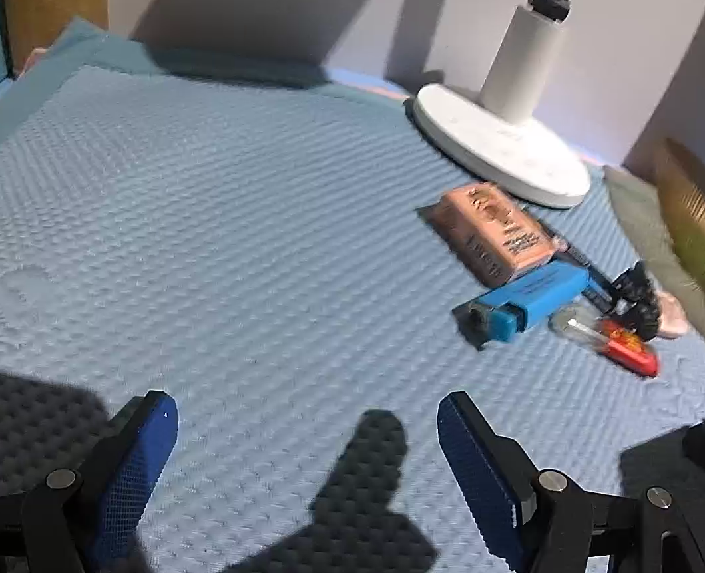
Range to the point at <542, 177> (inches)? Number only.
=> 10.1
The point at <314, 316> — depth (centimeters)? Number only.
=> 15.1
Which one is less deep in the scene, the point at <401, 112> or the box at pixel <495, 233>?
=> box at pixel <495, 233>
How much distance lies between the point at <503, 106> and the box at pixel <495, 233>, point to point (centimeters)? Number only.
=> 17.7
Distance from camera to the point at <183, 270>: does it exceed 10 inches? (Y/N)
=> N
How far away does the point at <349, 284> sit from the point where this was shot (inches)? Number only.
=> 6.5
